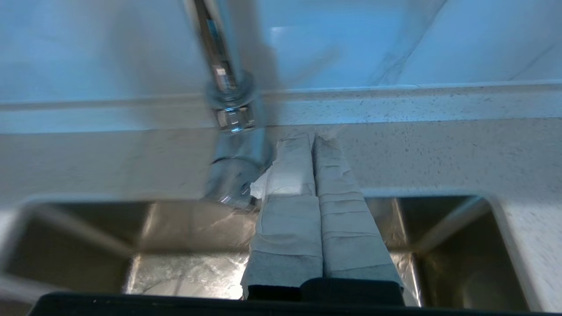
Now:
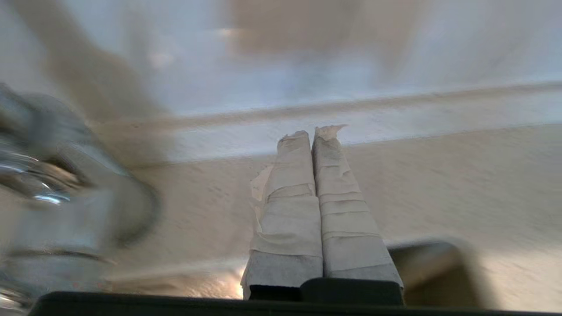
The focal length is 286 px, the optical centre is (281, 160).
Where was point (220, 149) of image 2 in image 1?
[316, 116]
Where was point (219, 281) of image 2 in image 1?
hidden
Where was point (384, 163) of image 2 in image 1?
[434, 136]
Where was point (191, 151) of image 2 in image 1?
[296, 116]
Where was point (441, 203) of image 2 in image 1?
[477, 168]
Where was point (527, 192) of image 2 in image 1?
[548, 165]
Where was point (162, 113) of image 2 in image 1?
[284, 87]
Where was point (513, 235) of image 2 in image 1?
[532, 193]
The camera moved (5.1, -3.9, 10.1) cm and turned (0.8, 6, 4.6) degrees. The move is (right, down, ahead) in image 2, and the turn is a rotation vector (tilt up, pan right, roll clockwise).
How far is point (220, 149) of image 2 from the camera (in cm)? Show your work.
Same point in image 1: (316, 116)
Lens distortion: small
With the camera's turn undone = (316, 116) rotated by (-0.8, -6, -4.6) degrees = (282, 119)
Parallax in x = 282 - 220 = 62 px
Pixels from centre = 282 - 281 = 1 px
Depth = (focal length · move right - pixels from centre · move ahead) / parallax = (286 · 5.1 - 1 · 10.1) / 62 = (1458.6 - 10.1) / 62 = 1448.5 / 62 = 23.4 cm
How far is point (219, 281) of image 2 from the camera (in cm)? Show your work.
Same point in image 1: hidden, so can't triangulate
Depth by eye ≈ 21.9 cm
